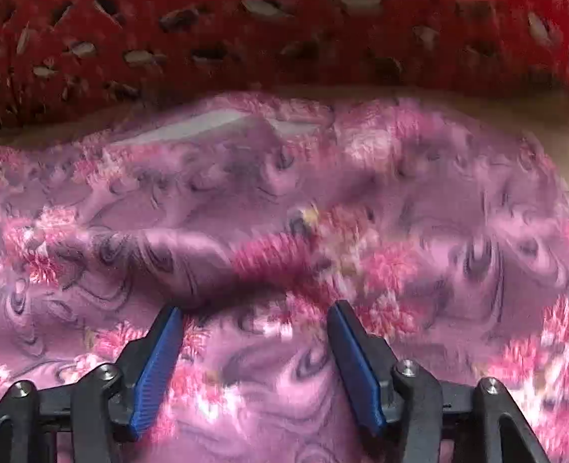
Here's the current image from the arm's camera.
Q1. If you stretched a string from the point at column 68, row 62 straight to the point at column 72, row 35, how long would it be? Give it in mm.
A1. 38 mm

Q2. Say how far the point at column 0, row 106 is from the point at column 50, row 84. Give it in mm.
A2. 142 mm

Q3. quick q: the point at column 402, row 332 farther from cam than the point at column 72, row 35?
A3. no

